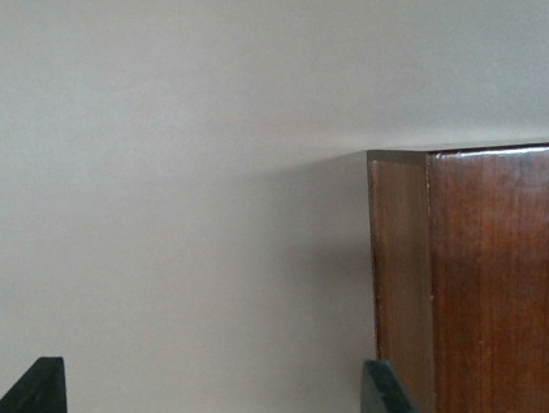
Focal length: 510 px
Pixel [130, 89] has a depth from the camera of 584 mm.
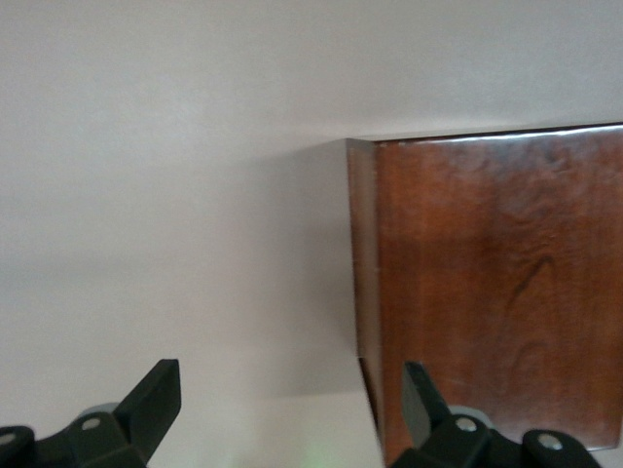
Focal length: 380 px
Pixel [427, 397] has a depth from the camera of 121 mm.
